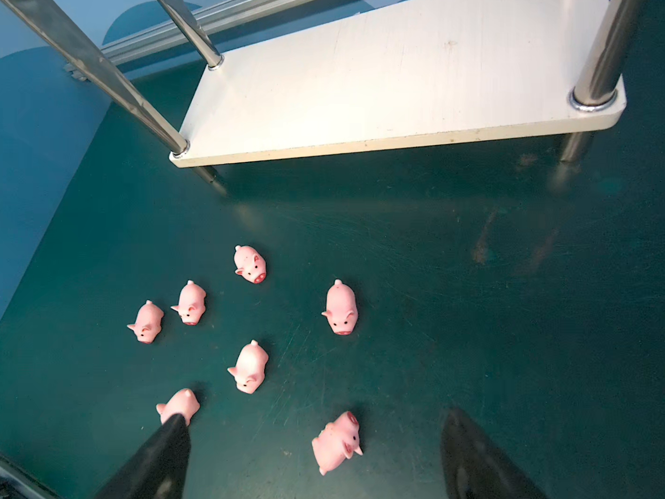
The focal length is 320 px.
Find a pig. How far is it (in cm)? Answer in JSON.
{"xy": [337, 441], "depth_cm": 26.6}
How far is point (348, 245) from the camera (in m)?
0.366
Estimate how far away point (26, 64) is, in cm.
64.0
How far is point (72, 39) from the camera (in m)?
0.304
